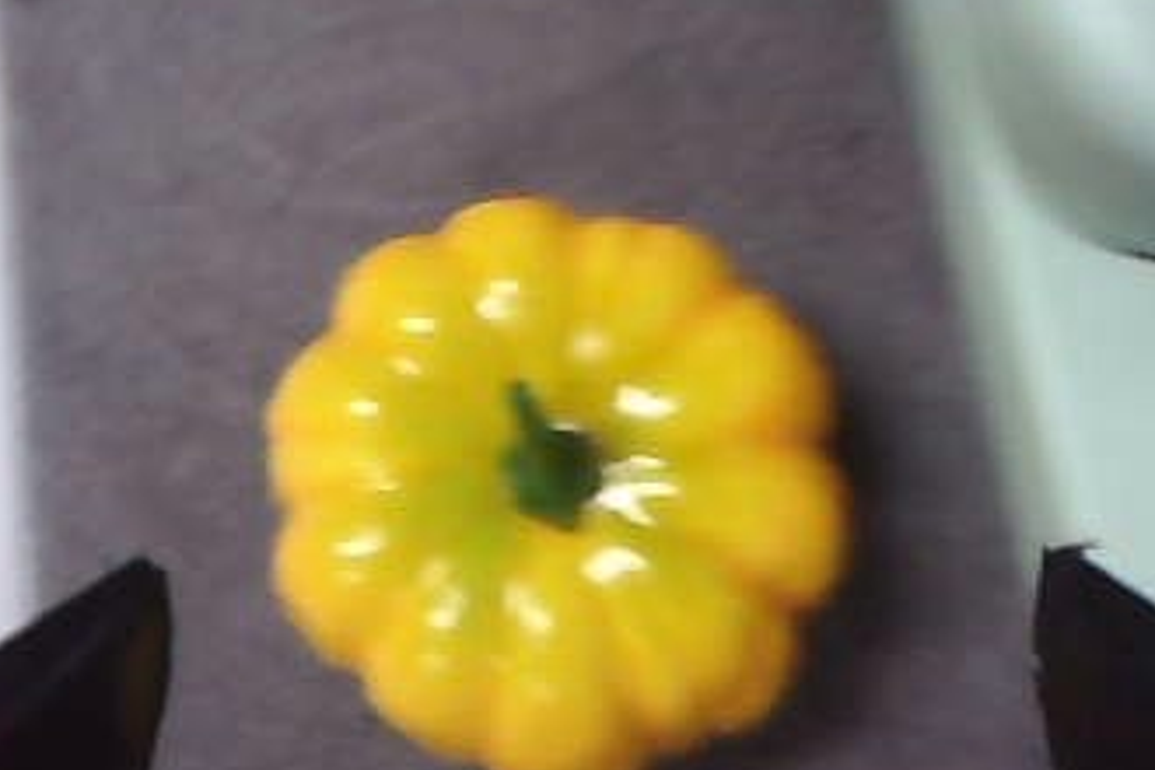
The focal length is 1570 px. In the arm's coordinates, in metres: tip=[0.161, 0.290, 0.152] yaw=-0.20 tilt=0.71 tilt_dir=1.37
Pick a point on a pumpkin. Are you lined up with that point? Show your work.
Pumpkin: pixel (558, 491)
Going straight down, the gripper lands at: (598, 676)
Offset right in the picture ≈ -0.006 m
Offset up in the picture ≈ 0.022 m
Picture right, in the arm's axes = (cos(yaw), sin(yaw)) = (cos(-0.20), sin(-0.20)) = (0.980, -0.199)
Picture up, in the arm's axes = (-sin(yaw), cos(yaw)) = (0.199, 0.980)
Move = offset right × picture right + offset up × picture up = -0.006 × (0.980, -0.199) + 0.022 × (0.199, 0.980) = (-0.002, 0.023) m
Target = tip + move = (0.161, 0.290) + (-0.002, 0.023) = (0.159, 0.313) m
Length of the move = √((-0.002)² + 0.023²) = 0.023 m
Lined up (within 0.02 m)? 0.023 ≥ 0.02, so no
